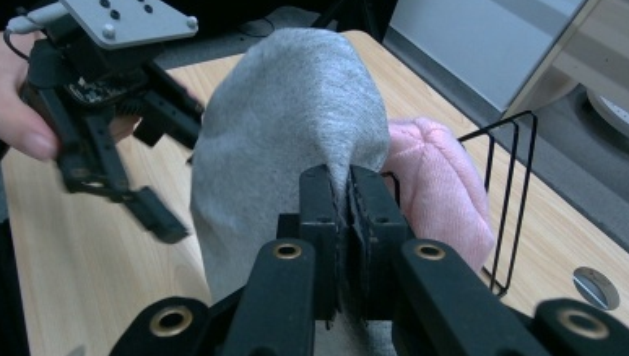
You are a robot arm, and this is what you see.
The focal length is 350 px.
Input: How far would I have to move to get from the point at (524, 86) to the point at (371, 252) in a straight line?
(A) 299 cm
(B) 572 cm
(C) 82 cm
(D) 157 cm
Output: (D)
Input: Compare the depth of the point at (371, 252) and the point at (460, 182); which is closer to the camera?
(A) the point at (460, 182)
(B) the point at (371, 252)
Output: (B)
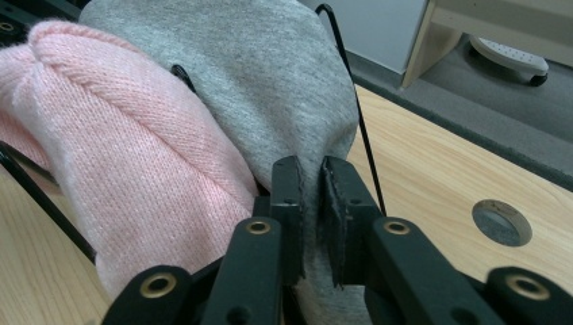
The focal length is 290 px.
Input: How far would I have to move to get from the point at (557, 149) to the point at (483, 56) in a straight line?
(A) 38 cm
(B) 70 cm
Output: (B)
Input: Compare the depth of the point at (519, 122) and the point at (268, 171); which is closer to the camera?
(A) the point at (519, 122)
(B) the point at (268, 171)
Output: (B)
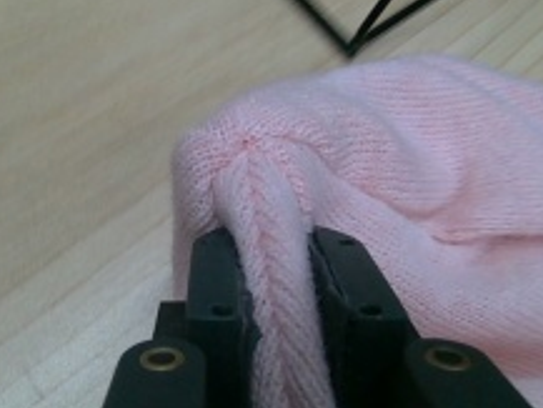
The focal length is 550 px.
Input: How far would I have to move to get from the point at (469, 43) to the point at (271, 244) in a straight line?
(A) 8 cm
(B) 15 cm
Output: (B)
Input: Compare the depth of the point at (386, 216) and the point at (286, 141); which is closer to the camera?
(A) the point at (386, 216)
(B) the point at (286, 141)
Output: (B)
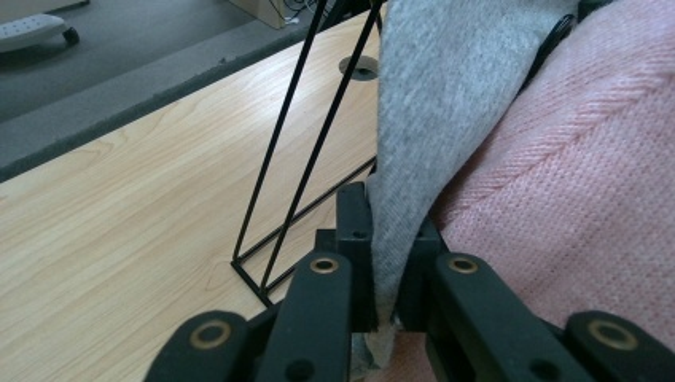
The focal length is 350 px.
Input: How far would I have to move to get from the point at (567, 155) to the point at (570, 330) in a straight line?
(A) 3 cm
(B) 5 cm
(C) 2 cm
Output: (B)
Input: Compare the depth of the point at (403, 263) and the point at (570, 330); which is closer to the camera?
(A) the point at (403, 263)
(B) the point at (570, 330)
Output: (B)
